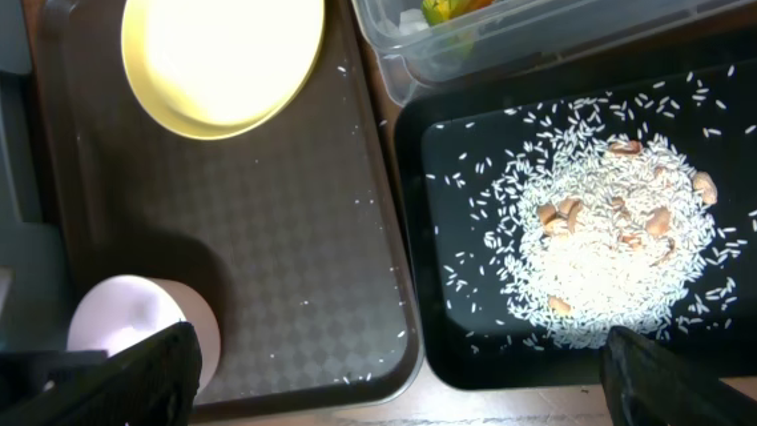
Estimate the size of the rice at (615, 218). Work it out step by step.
Physical size ≈ 13.6 cm
Edges: (589, 346), (631, 141)
Size in pixels = √((631 − 589)² + (346 − 141)²) = 209 px
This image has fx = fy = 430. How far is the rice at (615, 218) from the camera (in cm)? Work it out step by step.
Distance from the camera = focal length × physical size ÷ size in pixels = 430 × 13.6 ÷ 209 = 28.0 cm
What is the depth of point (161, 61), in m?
0.368
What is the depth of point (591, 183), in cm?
28.1
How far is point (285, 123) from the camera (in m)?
0.344
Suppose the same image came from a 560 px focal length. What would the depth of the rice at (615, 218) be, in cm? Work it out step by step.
Distance from the camera = focal length × physical size ÷ size in pixels = 560 × 13.6 ÷ 209 = 36.4 cm
